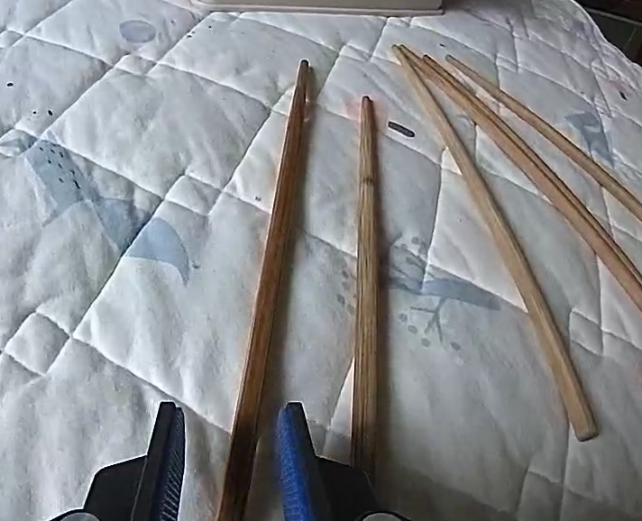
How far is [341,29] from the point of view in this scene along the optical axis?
1.055ft

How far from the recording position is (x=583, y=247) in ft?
0.773

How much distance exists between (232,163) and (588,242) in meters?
0.164

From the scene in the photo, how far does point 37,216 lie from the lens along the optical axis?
0.563 feet

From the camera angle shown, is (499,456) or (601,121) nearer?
(499,456)

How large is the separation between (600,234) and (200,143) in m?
0.185

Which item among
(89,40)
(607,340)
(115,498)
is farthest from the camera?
(89,40)

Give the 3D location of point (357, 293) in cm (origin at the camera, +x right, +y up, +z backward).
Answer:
(1.2, -1.1, -18.3)

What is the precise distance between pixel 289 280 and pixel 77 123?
0.113m

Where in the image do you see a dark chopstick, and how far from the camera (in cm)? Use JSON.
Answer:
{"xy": [262, 319], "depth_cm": 16.4}

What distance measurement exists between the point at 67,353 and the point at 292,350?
2.58 inches

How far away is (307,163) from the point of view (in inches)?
8.76

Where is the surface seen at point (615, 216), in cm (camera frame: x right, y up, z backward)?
(15.8, 2.4, -26.6)

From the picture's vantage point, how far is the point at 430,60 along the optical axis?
0.310 metres

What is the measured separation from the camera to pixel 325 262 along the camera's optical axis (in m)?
0.189

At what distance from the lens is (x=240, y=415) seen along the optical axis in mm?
142

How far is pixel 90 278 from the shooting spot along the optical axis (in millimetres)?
161

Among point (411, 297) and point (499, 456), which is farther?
point (411, 297)
